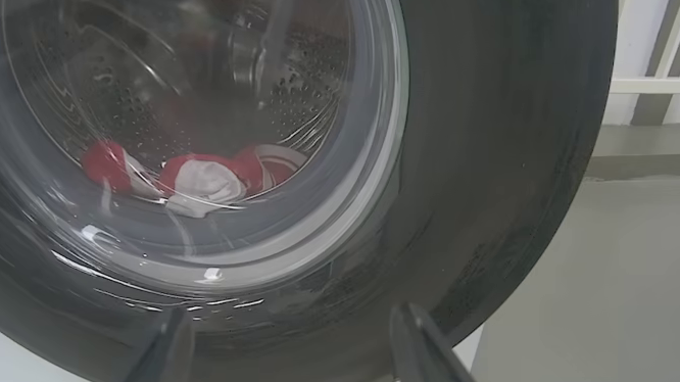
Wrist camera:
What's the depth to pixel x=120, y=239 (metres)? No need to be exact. 0.41 metres
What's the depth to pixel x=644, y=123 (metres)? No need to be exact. 1.59 metres
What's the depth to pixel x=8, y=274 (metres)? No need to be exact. 0.36 metres
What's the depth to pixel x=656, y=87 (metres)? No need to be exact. 1.42 metres
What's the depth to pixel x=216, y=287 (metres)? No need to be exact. 0.40 metres
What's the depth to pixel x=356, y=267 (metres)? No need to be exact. 0.39 metres
